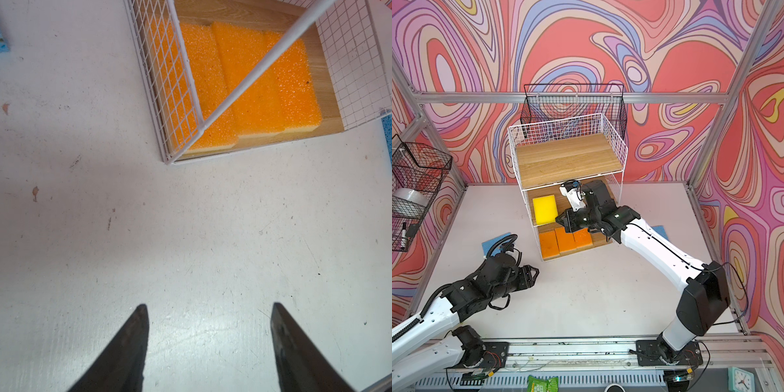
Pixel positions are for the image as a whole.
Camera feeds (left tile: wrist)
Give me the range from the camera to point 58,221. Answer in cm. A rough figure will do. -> 18
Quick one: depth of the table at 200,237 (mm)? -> 224
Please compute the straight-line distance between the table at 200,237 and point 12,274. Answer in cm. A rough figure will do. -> 15
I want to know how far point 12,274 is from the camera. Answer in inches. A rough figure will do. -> 6
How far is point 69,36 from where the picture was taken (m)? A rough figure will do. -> 0.20
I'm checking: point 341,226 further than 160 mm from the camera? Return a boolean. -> True
